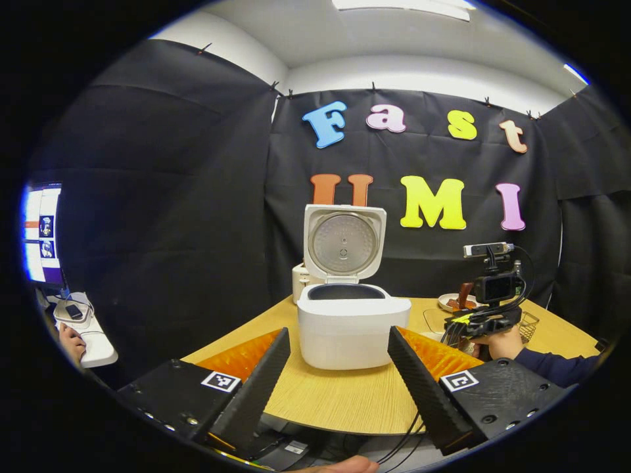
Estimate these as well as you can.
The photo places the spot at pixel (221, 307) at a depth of eight hundred forty-four millimetres.
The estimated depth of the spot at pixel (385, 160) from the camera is nine hundred forty-five millimetres.
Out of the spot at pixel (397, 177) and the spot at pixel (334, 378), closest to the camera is the spot at pixel (334, 378).
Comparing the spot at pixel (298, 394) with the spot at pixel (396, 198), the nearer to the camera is the spot at pixel (298, 394).
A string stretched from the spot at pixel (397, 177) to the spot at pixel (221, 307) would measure one thousand eighty-three millimetres.
